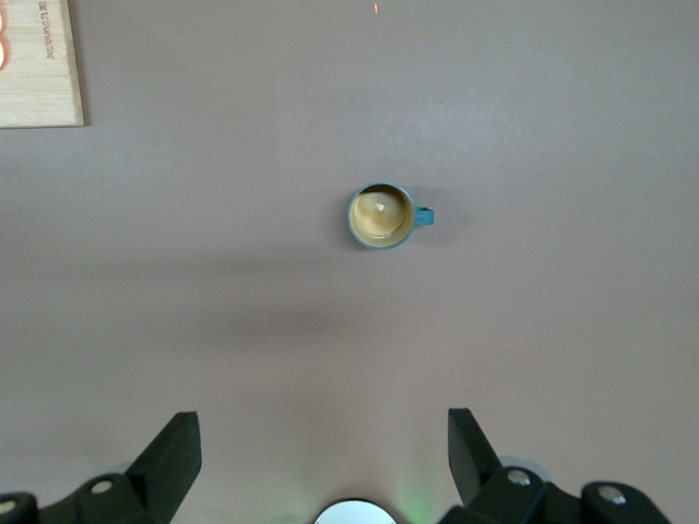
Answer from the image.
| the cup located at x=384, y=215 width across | 92 millimetres |
